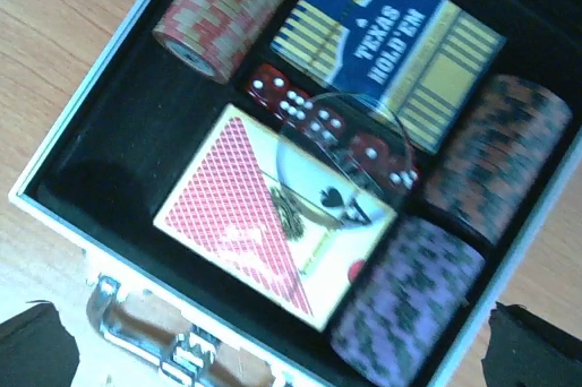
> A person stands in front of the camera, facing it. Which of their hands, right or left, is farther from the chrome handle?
Left
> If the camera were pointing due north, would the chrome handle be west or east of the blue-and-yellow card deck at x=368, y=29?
West
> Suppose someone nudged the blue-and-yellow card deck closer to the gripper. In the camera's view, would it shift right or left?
Left
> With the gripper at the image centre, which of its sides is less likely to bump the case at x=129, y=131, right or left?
Right
